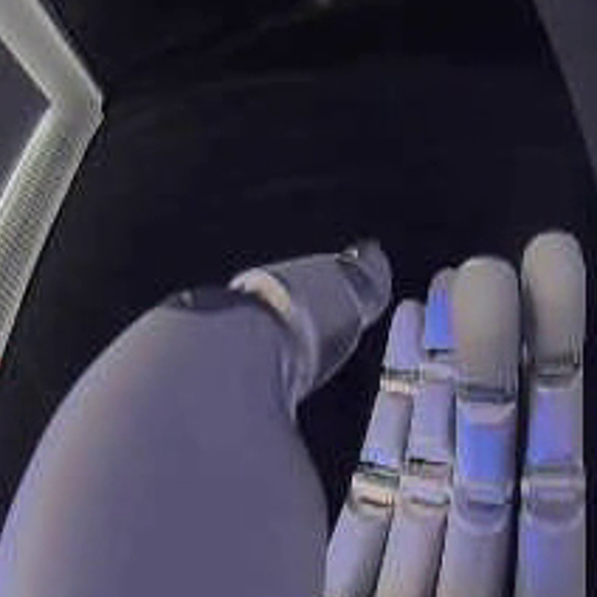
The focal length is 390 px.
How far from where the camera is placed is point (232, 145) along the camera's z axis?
1.016m

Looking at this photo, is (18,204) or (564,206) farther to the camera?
(18,204)

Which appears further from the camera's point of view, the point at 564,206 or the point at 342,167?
the point at 342,167

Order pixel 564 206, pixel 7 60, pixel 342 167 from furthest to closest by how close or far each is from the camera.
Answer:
pixel 7 60
pixel 342 167
pixel 564 206

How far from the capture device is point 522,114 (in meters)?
0.721

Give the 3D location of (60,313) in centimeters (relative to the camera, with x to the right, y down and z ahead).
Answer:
(-73.4, 1.3, 104.2)

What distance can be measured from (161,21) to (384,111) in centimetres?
91.5

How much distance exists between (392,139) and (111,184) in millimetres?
928

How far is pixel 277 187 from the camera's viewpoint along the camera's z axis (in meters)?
0.884

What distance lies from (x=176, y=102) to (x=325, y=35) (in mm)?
536

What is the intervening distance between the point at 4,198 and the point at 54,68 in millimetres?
478

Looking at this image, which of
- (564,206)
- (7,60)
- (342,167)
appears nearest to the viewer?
(564,206)

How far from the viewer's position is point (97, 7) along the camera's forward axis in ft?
3.957

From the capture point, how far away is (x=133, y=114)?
135.9 cm

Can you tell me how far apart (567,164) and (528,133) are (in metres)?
0.099

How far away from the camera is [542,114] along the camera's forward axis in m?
0.703

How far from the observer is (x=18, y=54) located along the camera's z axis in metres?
1.184

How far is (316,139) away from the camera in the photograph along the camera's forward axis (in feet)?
2.957

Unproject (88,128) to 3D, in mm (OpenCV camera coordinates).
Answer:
(-919, -642, 1511)

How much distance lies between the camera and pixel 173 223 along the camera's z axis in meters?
0.980

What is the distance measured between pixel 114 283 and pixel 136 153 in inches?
17.12

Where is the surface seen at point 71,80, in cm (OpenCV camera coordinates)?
(-95.2, -79.1, 139.7)

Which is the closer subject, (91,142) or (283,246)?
(283,246)
